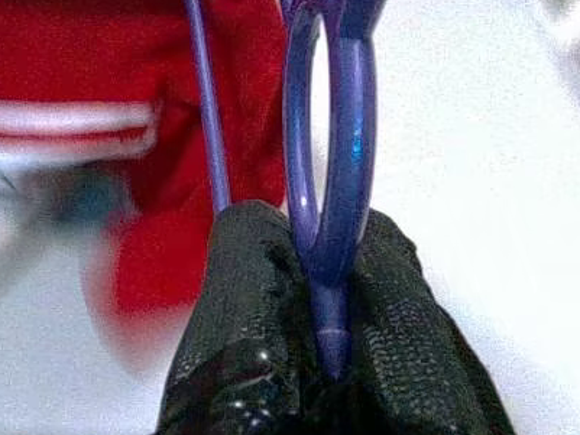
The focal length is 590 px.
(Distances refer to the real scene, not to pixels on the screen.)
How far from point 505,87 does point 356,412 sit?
0.33 meters

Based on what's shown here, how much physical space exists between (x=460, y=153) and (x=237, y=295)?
0.916ft

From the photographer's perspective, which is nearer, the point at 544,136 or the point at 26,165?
the point at 26,165

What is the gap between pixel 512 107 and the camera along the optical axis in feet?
1.10

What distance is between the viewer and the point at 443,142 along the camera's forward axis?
33.5 centimetres

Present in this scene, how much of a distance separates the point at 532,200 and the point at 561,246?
0.03 metres

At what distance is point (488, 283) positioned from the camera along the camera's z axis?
26.4 centimetres

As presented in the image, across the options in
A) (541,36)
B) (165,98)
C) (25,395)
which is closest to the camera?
(165,98)

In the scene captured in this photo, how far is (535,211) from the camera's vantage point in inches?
11.14

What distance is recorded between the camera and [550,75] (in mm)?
346

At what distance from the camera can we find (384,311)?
0.07 m

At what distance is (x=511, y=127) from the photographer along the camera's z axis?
326mm

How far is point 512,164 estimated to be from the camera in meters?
0.31

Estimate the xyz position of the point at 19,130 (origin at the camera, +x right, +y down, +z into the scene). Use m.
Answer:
(-0.114, -0.037, 0.237)

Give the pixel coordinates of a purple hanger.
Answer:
(333,120)

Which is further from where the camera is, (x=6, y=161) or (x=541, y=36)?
(x=541, y=36)

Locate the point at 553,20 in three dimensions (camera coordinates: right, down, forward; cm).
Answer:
(17.4, -13.0, 38.1)
